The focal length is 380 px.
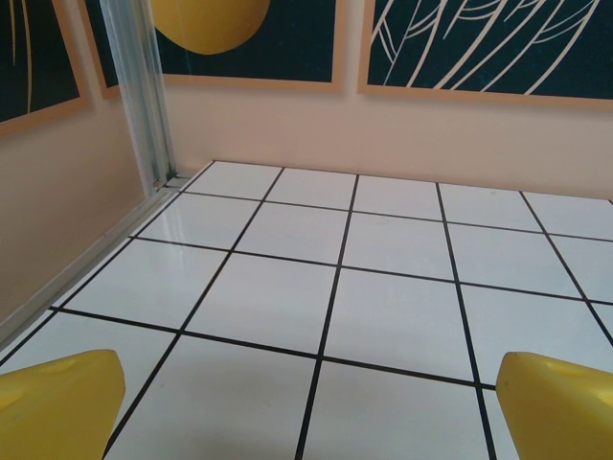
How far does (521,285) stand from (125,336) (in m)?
0.31

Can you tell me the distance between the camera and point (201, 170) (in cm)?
50.3

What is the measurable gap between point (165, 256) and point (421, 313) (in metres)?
0.23

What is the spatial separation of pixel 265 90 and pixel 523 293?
35.9 cm

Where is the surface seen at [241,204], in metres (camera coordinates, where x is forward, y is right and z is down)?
(0.424, -0.070, -0.031)

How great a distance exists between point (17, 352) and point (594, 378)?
0.31 meters

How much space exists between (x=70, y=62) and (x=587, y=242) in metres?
0.55

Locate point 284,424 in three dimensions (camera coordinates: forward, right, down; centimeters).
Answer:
(21.1, -1.1, 10.7)

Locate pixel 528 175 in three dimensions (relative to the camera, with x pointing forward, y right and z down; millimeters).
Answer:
(461, 274, -69)

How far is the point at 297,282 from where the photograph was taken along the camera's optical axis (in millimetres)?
314

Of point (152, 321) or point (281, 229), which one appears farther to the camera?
point (281, 229)

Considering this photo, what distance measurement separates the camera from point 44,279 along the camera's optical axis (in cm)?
35.2

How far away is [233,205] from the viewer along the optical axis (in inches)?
16.61

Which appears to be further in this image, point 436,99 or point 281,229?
point 436,99

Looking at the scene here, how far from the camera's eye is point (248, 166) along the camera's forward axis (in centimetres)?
51.7

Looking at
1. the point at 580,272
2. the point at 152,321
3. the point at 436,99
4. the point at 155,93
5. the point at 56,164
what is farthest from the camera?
the point at 155,93

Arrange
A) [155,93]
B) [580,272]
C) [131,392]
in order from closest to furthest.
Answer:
1. [131,392]
2. [580,272]
3. [155,93]

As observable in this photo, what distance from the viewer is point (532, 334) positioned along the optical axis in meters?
0.27

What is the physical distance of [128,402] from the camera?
0.22 m

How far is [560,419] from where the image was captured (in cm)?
6.9

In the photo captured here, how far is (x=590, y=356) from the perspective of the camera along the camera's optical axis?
0.828 feet

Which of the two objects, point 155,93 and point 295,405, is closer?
point 295,405

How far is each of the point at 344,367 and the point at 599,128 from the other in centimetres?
40.6
